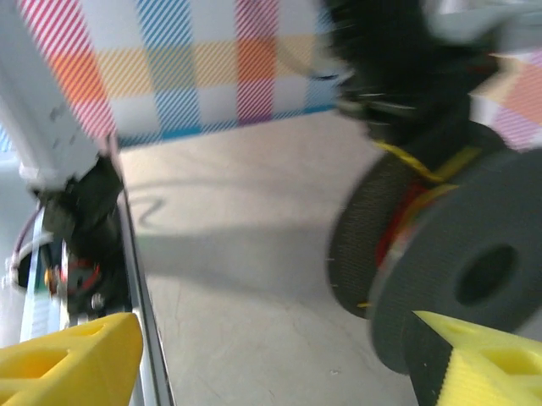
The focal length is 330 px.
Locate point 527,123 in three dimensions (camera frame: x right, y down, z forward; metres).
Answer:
(0.506, -0.158, 0.641)

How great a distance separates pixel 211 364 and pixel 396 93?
1.046 ft

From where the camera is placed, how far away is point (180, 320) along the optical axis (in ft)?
1.287

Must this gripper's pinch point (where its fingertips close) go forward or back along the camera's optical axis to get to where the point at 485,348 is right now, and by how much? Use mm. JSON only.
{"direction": "back", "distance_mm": 23}

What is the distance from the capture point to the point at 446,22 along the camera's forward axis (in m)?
0.212

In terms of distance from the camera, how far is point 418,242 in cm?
19.4

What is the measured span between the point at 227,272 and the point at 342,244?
0.218 m

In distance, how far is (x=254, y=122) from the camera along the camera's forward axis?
0.799m

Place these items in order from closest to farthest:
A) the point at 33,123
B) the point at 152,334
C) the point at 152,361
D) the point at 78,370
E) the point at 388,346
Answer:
the point at 78,370, the point at 388,346, the point at 33,123, the point at 152,361, the point at 152,334

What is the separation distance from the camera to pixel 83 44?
56.4 cm

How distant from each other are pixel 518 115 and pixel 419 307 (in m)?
0.631

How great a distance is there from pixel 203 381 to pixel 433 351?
12.71 inches

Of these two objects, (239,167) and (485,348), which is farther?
(239,167)

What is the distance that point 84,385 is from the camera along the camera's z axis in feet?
0.221

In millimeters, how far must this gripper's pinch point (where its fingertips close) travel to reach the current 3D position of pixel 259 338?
312

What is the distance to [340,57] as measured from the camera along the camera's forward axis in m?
0.201

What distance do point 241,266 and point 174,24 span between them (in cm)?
45.4

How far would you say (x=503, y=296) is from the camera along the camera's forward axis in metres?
0.256

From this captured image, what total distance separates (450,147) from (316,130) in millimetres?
518

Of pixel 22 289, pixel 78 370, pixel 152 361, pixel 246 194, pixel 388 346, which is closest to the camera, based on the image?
pixel 78 370

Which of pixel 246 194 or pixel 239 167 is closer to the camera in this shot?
pixel 246 194

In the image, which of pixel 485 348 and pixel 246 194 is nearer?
pixel 485 348

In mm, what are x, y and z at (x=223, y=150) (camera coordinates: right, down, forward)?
(-85, -106, 655)

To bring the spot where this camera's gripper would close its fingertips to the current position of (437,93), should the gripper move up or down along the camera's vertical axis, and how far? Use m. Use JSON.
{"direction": "up", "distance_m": 0.097}

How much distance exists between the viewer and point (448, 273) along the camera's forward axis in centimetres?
21.7

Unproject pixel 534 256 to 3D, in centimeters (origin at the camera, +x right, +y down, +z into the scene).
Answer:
(19.6, 3.9, 24.1)

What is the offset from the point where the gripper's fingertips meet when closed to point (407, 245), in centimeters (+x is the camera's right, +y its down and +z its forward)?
(8.1, -1.1, 10.1)
